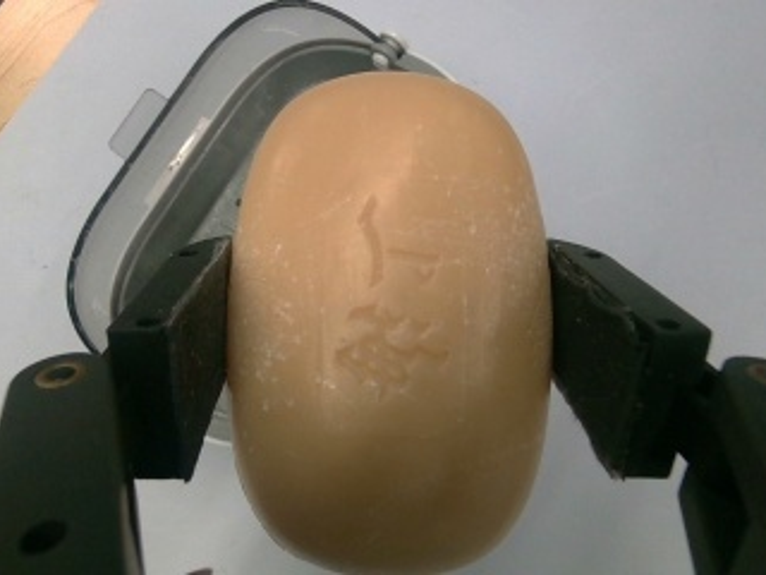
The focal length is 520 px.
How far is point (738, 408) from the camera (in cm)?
6.5
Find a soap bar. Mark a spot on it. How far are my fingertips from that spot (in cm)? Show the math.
Where the fingertips would meet: at (375, 265), depth ~ 10.8 cm
Soap bar: at (391, 329), depth ~ 8.1 cm
Forward = object depth - fingertip depth = 8.1 - 10.8 = -2.7 cm
Right of the fingertips ~ 0.1 cm
Down from the fingertips ~ 1.1 cm
Total distance = sqrt(forward**2 + right**2 + down**2) = sqrt((-2.7)**2 + 0.1**2 + 1.1**2) = 2.9 cm
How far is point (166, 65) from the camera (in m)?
0.214
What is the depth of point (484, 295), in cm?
8.5
